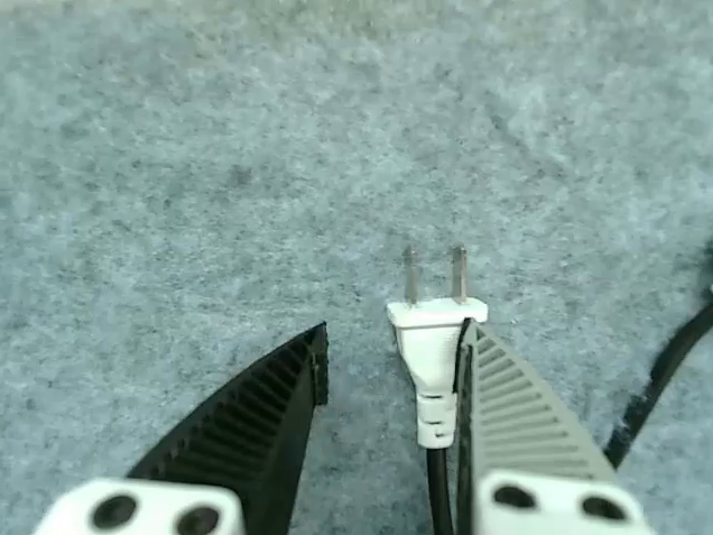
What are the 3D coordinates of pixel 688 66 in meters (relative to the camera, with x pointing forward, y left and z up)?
(0.120, -0.079, 0.048)

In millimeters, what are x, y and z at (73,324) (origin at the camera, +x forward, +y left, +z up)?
(135, 75, -15)

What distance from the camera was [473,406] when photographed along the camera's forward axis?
95 mm

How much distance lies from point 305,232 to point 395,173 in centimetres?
2.7

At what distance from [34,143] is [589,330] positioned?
14.9 centimetres

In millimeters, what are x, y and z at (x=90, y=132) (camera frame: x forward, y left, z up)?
(123, 64, 33)

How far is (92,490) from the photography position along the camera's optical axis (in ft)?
0.234

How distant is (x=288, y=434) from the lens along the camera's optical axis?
0.324ft

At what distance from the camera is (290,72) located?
4.73 inches

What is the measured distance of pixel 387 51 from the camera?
0.391 ft

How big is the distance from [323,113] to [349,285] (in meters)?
0.043

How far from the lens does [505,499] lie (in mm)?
75

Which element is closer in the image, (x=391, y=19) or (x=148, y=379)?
(x=391, y=19)

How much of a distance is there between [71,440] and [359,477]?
8.2 cm

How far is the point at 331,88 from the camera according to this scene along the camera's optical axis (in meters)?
0.121

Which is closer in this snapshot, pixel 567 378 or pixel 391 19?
pixel 391 19

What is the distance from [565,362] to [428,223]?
0.177 ft

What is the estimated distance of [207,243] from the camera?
0.425 feet

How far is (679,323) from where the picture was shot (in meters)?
0.135

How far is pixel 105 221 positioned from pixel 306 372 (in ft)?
0.211
